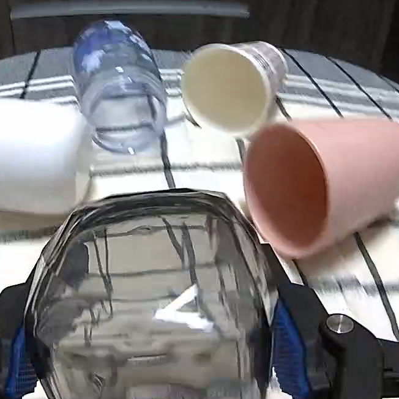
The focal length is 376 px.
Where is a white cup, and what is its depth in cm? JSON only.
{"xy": [24, 157], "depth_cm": 18.4}
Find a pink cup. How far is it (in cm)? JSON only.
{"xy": [334, 182], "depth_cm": 15.9}
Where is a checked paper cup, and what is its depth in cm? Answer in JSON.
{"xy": [234, 86], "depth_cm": 27.5}
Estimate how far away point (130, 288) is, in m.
0.084
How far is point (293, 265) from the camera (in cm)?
19.6
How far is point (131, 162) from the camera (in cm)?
26.8
